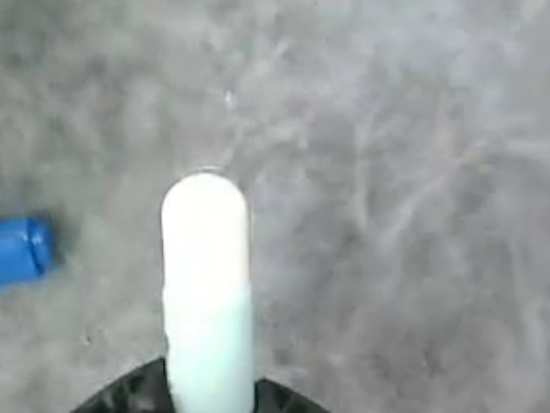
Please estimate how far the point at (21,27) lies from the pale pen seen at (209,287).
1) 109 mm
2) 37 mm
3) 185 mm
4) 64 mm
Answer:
4
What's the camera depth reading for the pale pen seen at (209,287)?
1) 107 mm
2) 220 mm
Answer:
1
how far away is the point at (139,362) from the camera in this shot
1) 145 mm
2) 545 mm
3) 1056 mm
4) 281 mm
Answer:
1
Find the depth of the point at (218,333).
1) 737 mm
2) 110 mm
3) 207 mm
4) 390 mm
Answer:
2
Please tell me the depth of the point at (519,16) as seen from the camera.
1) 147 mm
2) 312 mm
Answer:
1
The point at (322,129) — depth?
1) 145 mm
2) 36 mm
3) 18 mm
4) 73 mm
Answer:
1
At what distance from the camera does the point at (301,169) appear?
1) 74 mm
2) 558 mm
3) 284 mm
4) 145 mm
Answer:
4
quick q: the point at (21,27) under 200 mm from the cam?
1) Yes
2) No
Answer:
1
